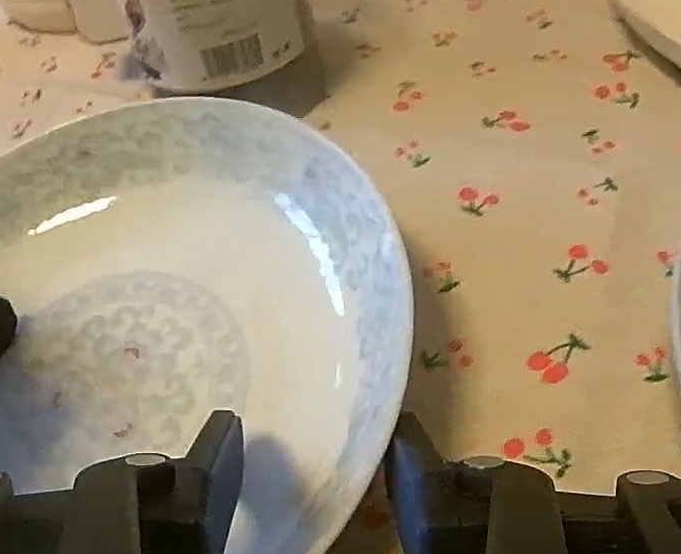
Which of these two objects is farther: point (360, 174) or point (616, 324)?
point (616, 324)

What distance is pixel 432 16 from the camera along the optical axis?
12.96 inches

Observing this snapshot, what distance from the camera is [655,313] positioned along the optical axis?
8.04 inches

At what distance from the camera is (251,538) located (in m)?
0.145

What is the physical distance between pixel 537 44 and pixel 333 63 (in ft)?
0.290

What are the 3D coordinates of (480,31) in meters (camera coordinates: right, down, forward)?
(0.062, -0.108, 0.317)

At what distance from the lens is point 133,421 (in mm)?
173

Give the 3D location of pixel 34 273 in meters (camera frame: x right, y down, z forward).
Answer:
(-0.088, -0.001, 0.204)

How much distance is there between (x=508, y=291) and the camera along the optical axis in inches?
8.54

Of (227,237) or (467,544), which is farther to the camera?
(227,237)

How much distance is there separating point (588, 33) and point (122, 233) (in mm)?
219

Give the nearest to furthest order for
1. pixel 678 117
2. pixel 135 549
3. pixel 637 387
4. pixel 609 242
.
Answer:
pixel 135 549 → pixel 637 387 → pixel 609 242 → pixel 678 117

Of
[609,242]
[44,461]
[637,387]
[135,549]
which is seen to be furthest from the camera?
[609,242]

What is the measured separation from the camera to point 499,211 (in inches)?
9.47

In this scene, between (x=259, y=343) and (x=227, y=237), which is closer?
(x=259, y=343)

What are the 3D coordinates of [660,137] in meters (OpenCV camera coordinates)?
(0.118, -0.050, 0.257)

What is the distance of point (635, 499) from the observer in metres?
0.085

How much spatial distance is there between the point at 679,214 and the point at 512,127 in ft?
0.233

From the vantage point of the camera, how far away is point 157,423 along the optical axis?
172 mm

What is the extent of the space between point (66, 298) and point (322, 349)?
77 mm

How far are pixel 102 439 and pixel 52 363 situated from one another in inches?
1.16

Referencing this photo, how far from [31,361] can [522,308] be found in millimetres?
137

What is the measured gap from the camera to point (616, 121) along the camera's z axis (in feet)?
0.867
